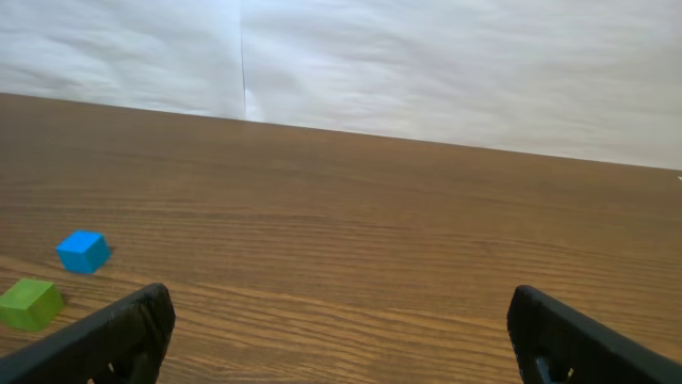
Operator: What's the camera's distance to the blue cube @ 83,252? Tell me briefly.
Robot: Depth: 30.5 centimeters.
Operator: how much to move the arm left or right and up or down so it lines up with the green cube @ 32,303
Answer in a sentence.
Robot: Move the gripper 22.8 centimeters to the left and 11.7 centimeters down.
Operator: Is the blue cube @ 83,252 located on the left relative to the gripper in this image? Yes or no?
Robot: Yes
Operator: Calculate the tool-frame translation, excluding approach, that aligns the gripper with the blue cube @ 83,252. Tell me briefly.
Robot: Shift 22.8 centimeters to the left and 11.4 centimeters down.
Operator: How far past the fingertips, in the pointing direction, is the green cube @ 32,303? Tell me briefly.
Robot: It's 10.9 centimeters.
